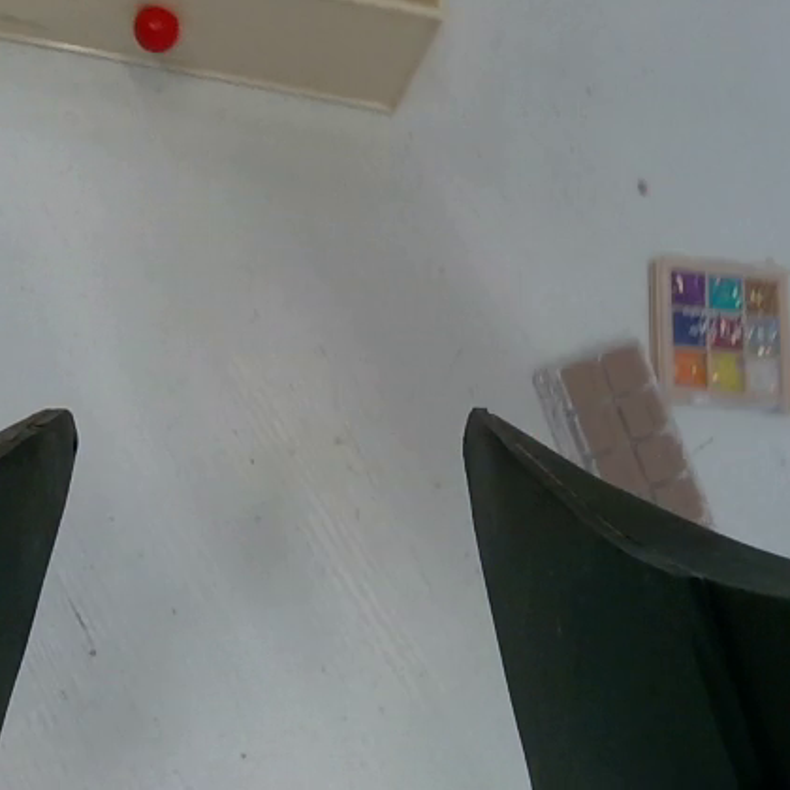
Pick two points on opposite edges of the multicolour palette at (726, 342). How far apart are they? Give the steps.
True span ≈ 6.9 cm
Opposite edges: (726, 262), (726, 403)
Span in the image = 403 − 262 = 141 px
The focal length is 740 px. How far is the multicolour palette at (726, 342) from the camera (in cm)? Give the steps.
Distance from the camera = focal length × true span / span in the image = 740 × 6.9 / 141 = 36.2 cm
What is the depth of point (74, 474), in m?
0.304
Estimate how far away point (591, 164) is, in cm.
35.9
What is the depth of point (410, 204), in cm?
34.4
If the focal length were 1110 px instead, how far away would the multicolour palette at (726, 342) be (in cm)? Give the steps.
Distance from the camera = focal length × true span / span in the image = 1110 × 6.9 / 141 = 54.3 cm
